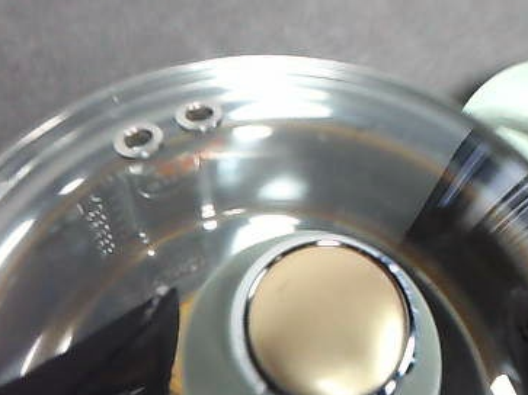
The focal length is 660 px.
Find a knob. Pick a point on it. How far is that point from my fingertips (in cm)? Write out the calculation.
Where the fingertips would meet: at (343, 308), depth ≈ 13.3 cm
Knob: at (326, 328), depth ≈ 15.7 cm
Forward = object depth − fingertip depth = 15.7 − 13.3 = 2.4 cm
Right of the fingertips ≈ -0.4 cm
Down from the fingertips ≈ 1.0 cm
Total distance = √(forward² + right² + down²) = √(2.4² + (-0.4)² + 1.0²) = 2.6 cm
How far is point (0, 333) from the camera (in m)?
0.228
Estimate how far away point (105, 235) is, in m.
0.262
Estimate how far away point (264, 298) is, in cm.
15.9
